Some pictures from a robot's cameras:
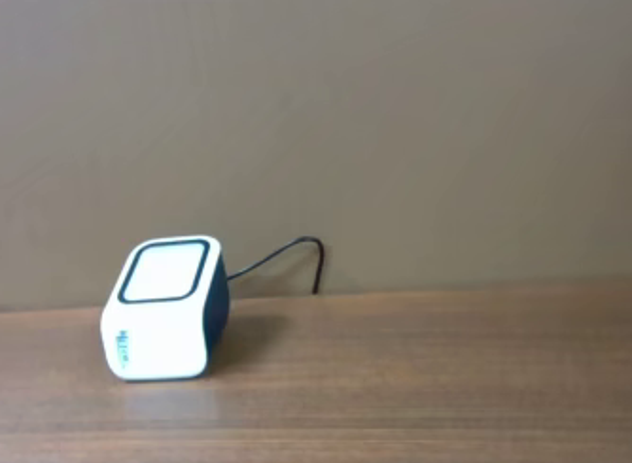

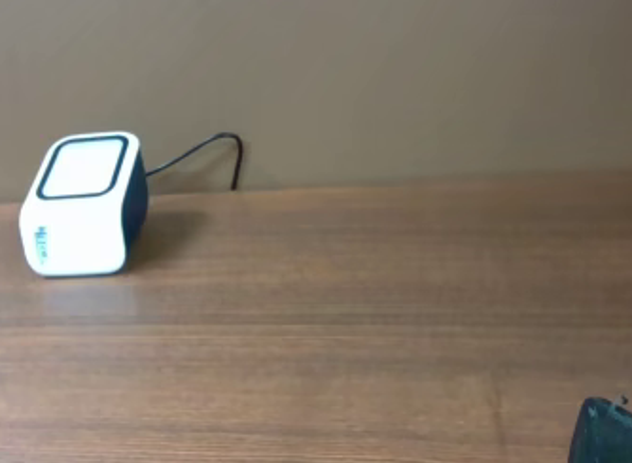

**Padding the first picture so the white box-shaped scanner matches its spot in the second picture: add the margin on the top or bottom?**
bottom

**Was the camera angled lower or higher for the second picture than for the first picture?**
lower

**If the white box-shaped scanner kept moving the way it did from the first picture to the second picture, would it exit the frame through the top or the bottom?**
the top

